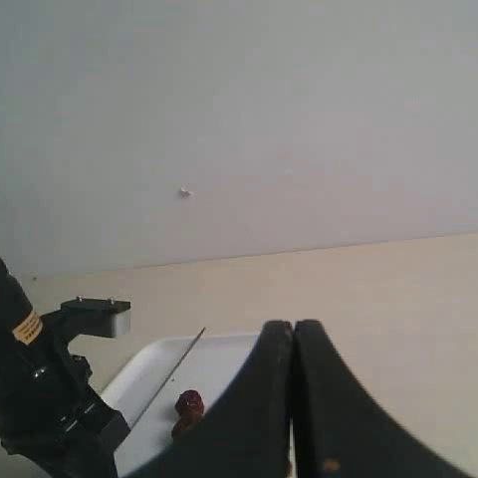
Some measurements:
Is the tray at pixel (224, 349) to the gripper's left or to its right?
Easy: left.
Given the gripper's current pointing direction, how far ahead of the fingertips is the tray at pixel (224, 349)?
Roughly 35.1 centimetres.
